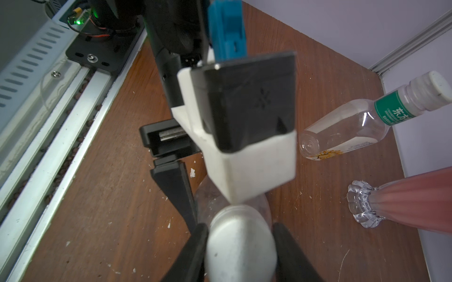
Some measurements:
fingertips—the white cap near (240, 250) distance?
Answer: 0.7 in
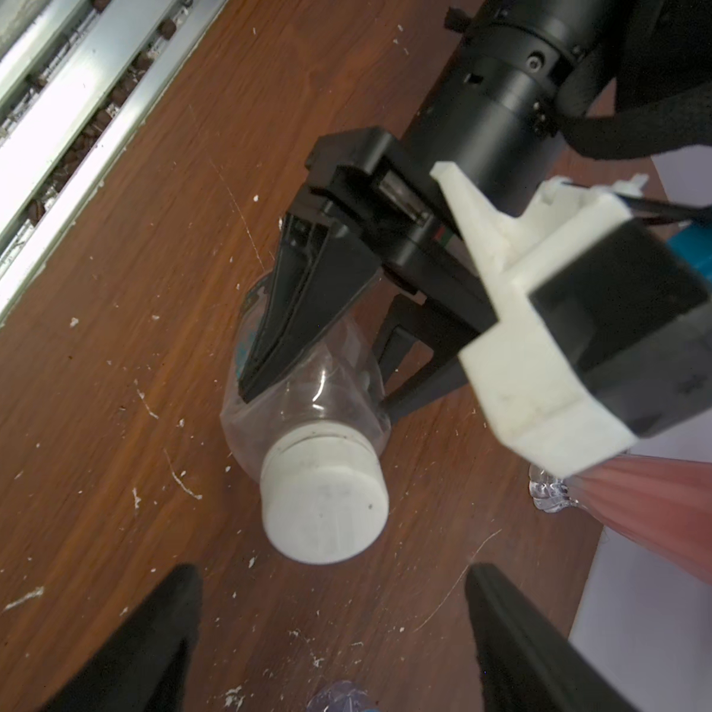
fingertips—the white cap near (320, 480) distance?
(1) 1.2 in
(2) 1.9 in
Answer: 1
